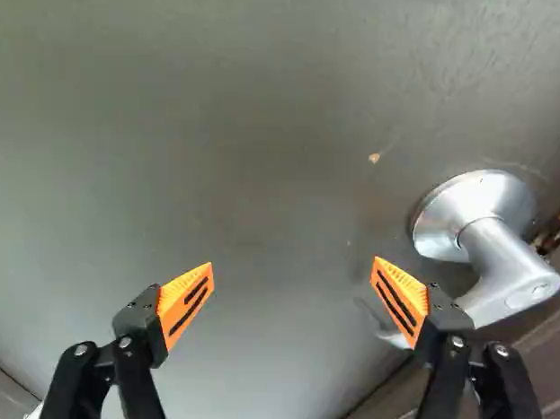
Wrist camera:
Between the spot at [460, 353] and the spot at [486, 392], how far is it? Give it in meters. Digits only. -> 0.025
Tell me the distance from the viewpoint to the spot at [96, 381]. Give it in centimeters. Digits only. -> 9.9
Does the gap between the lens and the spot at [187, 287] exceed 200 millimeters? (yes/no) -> no
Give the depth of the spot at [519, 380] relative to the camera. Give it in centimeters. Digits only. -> 7.8
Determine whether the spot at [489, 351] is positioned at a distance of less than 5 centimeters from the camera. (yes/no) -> no
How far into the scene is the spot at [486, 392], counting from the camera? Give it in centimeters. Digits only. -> 9.0
